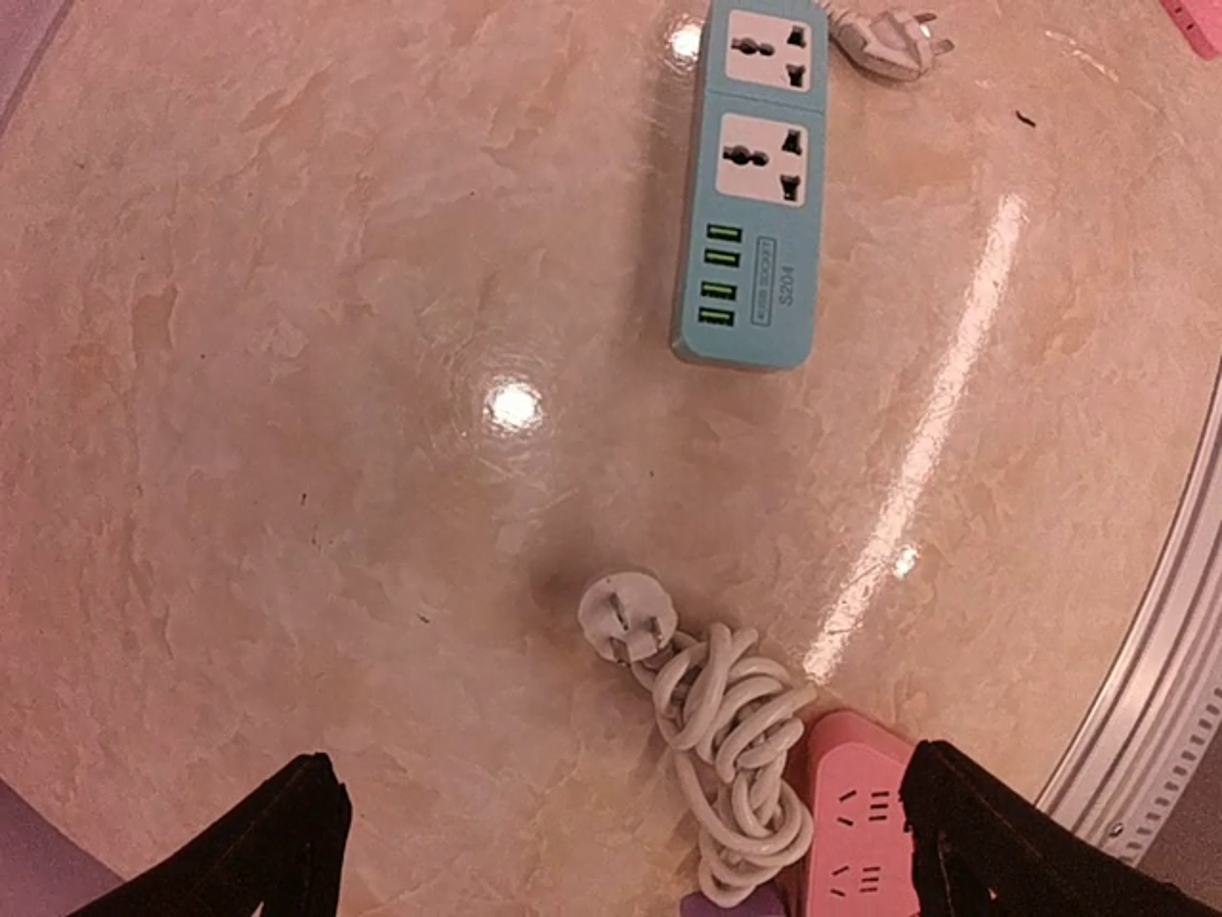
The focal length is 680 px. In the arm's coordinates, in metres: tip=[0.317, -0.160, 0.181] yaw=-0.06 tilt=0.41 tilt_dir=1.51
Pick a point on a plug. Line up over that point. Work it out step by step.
Plug: at (892, 46)
Spot straight below the gripper: (618, 590)
Error right in the image ≈ 0.122 m
Error up in the image ≈ 0.218 m
Image right, in the arm's axes = (cos(yaw), sin(yaw)) = (cos(-0.06), sin(-0.06)) = (0.998, -0.060)
Image up, in the arm's axes = (-sin(yaw), cos(yaw)) = (0.060, 0.998)
Move = error right × image right + error up × image up = 0.122 × (0.998, -0.060) + 0.218 × (0.060, 0.998) = (0.135, 0.210) m
New position = tip + move = (0.317, -0.160) + (0.135, 0.210) = (0.452, 0.050) m
Distance to move = √(0.135² + 0.210²) = 0.250 m
Already lined up (within 0.02 m)? 0.250 ≥ 0.02, so no
